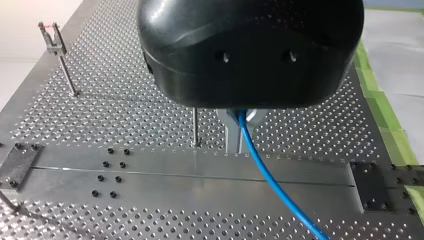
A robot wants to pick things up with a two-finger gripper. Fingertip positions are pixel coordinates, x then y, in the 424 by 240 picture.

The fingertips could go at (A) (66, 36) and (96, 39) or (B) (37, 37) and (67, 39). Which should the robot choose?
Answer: B

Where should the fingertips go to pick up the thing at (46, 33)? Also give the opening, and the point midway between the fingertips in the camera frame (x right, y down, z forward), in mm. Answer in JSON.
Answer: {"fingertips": [[40, 35], [67, 38]], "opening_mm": 56, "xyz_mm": [-304, -170, 578]}

